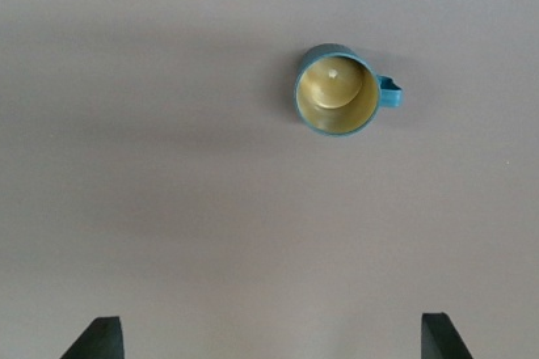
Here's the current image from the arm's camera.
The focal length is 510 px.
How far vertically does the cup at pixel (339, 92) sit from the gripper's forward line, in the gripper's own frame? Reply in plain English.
Shift 6.5 cm up to line up.

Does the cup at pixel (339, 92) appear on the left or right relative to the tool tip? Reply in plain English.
Right, I think.

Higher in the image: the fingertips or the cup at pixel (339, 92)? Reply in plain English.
In the image, the cup at pixel (339, 92) appears higher than the fingertips.

